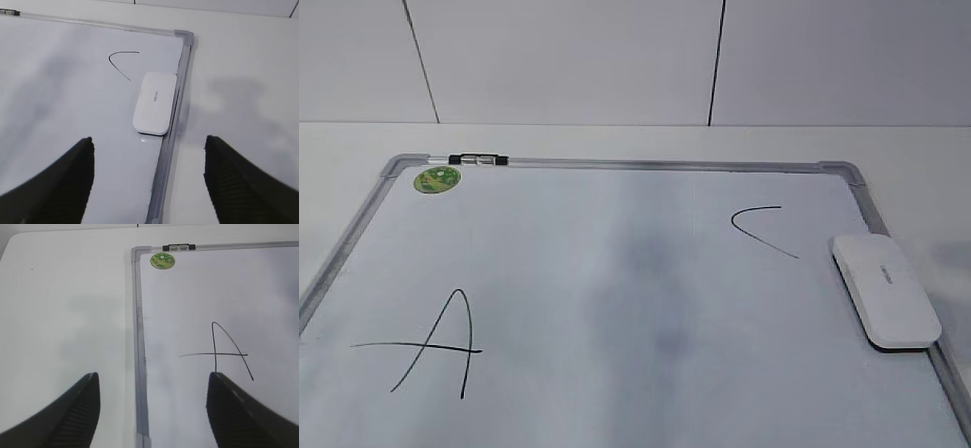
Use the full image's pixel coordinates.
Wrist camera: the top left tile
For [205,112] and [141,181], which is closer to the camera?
[141,181]

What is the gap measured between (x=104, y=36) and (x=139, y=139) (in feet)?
0.93

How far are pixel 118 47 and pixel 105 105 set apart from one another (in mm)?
160

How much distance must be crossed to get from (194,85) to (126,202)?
0.25 meters

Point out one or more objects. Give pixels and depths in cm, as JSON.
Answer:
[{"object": "eraser", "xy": [154, 103], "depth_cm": 38.6}]

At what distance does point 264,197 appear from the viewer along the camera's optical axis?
0.07m

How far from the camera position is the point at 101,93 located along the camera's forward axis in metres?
0.44

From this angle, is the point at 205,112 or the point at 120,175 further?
the point at 205,112

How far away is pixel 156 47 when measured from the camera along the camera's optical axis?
0.51m

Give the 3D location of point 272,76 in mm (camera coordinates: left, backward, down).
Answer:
(-244, -463, -55)

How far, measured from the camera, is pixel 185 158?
36.9 cm

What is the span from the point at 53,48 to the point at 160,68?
0.824ft

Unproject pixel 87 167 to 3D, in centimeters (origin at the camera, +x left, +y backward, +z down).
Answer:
(3.0, -10.8, 3.0)

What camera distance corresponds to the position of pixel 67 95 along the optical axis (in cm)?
44.2

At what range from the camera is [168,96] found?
0.39 m

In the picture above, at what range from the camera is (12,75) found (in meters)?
0.48

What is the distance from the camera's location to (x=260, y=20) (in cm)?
56.4
